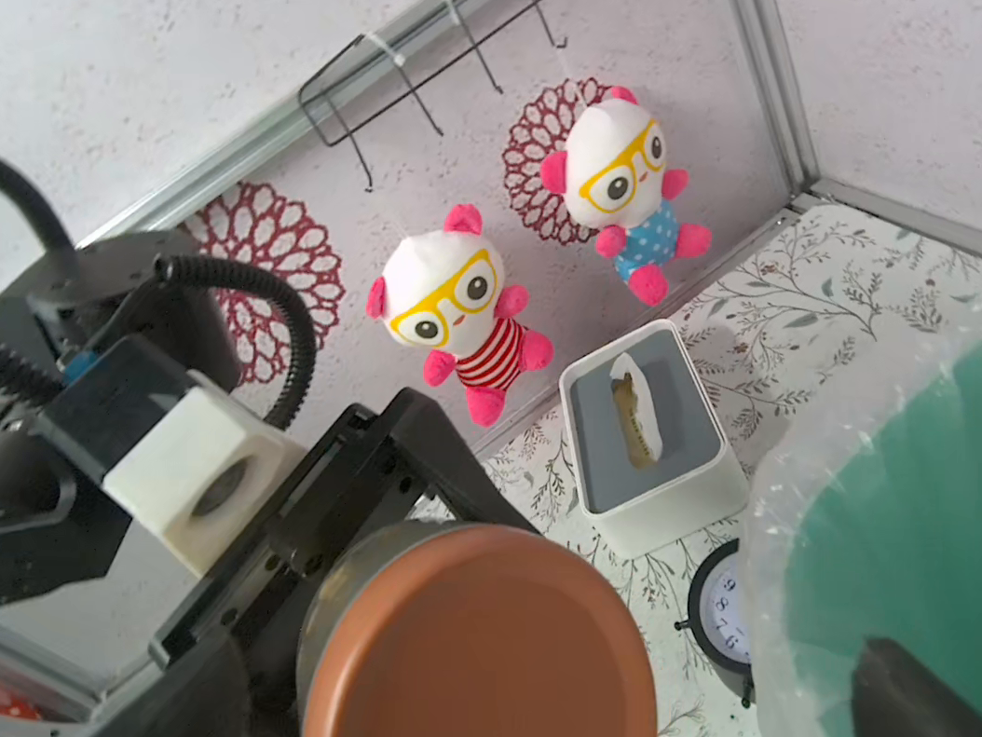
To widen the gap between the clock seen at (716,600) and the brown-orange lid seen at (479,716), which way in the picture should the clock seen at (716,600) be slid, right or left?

right

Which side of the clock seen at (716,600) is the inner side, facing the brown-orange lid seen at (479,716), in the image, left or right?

left

